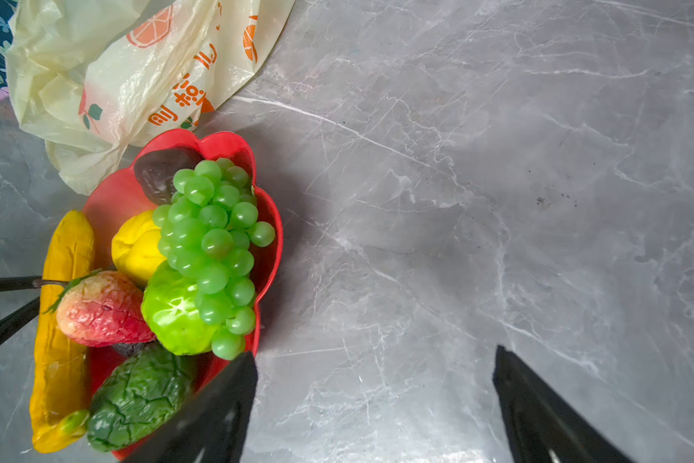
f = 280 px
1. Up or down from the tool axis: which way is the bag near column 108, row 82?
up
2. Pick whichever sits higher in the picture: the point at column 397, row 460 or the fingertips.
the fingertips
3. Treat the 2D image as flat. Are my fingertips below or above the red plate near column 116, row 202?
below
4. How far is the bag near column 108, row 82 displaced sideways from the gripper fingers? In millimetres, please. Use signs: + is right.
-233
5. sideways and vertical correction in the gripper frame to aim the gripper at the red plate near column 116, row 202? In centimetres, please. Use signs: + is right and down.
[-25.8, 3.0]
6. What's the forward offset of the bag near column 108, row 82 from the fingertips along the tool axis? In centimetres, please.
20.2
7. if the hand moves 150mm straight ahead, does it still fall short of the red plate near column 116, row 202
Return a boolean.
true
